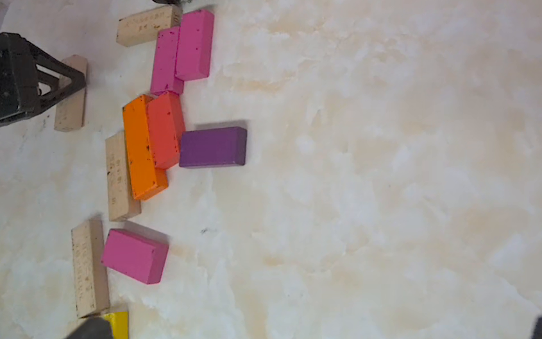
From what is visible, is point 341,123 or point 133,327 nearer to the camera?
point 341,123

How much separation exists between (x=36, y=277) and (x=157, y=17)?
0.892ft

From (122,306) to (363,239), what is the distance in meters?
0.23

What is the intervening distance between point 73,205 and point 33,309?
3.90 inches

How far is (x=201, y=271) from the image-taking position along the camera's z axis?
37.4 centimetres

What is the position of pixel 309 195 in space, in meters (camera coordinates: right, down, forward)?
(0.030, 0.017, 0.331)

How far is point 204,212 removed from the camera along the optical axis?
0.38 m

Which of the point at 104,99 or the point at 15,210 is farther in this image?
the point at 15,210

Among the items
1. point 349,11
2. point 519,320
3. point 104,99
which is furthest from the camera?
point 104,99

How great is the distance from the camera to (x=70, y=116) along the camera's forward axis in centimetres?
48.9

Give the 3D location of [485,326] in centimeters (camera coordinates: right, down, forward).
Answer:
(12.8, 8.5, 26.0)

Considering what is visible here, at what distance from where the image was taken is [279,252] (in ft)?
1.11

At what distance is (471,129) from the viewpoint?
0.27m

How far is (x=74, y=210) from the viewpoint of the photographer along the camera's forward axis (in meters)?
0.47

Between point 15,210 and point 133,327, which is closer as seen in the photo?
point 133,327

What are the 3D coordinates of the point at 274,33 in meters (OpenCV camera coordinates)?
(0.004, -0.112, 0.368)

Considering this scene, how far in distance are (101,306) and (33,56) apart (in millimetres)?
219

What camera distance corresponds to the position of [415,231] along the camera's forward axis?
0.29 m

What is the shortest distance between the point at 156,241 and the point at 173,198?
0.04 m

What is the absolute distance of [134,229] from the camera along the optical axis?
0.42m

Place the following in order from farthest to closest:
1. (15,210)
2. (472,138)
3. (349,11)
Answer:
(15,210), (349,11), (472,138)

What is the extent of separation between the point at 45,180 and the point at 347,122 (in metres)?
0.35

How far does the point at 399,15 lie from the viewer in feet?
1.01
